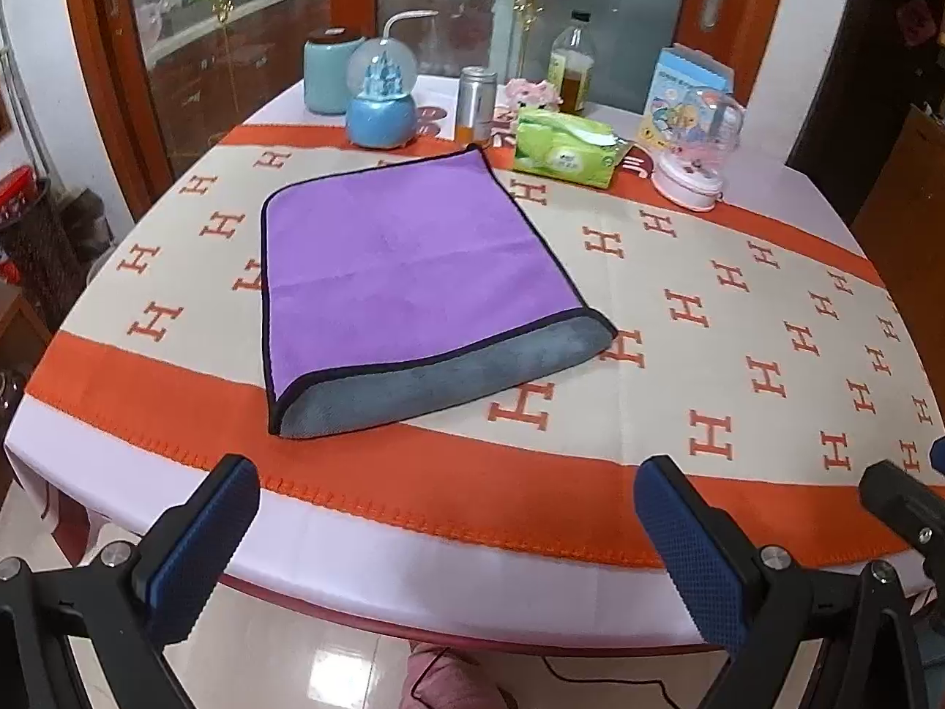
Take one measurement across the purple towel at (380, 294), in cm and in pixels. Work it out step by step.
Actual span ≈ 29.1 cm
Edges: (263, 318), (556, 260)
Span in pixels = √((556 - 263)² + (318 - 260)²) = 299 px
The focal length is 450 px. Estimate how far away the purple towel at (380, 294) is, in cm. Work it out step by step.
Distance from the camera = focal length × actual span / span in pixels = 450 × 29.1 / 299 = 43.8 cm
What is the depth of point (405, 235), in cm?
46.1
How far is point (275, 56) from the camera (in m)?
0.88
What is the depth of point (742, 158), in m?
0.72
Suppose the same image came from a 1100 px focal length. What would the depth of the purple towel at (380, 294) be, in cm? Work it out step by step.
Distance from the camera = focal length × actual span / span in pixels = 1100 × 29.1 / 299 = 107.1 cm
